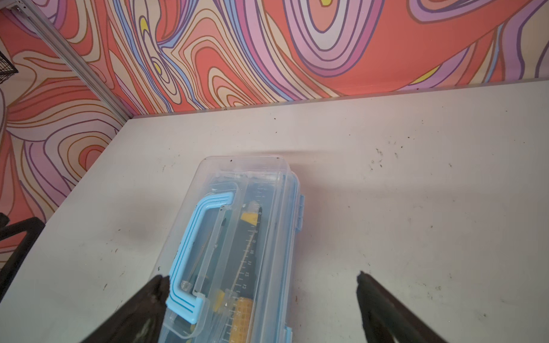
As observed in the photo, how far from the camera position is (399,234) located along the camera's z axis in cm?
30.6

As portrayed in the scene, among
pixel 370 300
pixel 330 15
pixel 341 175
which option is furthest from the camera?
pixel 330 15

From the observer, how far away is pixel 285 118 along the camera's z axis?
0.51 m

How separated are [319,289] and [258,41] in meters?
0.49

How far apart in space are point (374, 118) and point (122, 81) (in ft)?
2.53

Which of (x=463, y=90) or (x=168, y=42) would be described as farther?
(x=168, y=42)

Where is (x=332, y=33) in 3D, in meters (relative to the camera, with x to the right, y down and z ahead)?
(0.121, -0.274, 0.435)

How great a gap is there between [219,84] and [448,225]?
0.58 metres

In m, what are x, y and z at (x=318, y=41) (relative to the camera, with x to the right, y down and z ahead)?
(0.094, -0.269, 0.451)

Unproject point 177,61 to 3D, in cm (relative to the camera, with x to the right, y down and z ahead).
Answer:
(-27.7, -29.2, 54.8)

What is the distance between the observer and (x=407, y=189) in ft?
1.12

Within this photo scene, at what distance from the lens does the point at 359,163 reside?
1.275 feet

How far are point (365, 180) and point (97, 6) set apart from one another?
74.3cm

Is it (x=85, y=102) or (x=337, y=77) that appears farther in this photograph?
(x=85, y=102)

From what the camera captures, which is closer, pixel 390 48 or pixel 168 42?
pixel 390 48

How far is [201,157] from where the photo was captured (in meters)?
0.50

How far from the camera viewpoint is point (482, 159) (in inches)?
13.52

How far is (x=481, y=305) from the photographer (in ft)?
0.81

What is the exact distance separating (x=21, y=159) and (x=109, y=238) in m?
0.37

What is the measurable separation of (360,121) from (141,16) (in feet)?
1.90

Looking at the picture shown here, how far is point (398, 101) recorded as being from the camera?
0.45 metres

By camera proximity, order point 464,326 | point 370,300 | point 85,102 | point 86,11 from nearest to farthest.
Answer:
point 370,300, point 464,326, point 86,11, point 85,102

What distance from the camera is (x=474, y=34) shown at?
1.308ft
